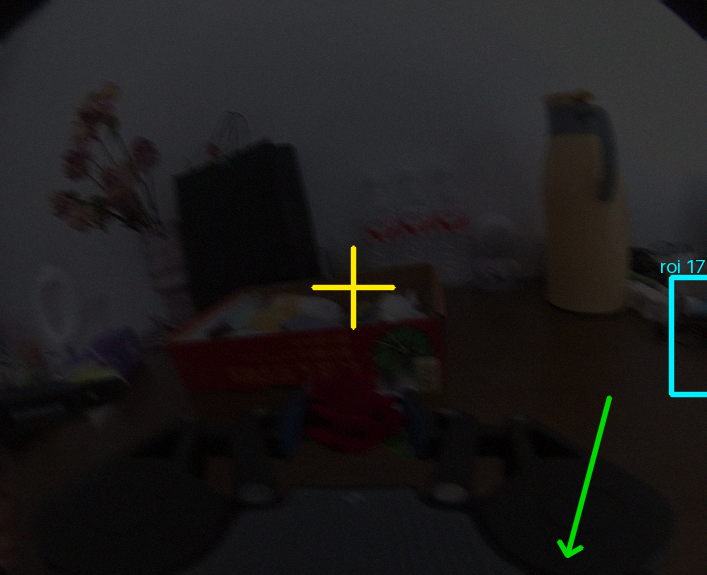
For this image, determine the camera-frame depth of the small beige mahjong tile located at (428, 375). 0.294 m
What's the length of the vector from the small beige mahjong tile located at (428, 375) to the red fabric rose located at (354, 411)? 0.178 m
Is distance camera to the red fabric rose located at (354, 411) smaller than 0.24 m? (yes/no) yes
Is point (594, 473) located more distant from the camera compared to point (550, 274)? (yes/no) no
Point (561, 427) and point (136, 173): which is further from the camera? point (136, 173)
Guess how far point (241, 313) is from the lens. 0.478 m
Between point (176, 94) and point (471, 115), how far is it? 0.682 m
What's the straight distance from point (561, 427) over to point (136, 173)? 0.770 m
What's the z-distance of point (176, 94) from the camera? 0.581 m
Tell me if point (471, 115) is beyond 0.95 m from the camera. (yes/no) no
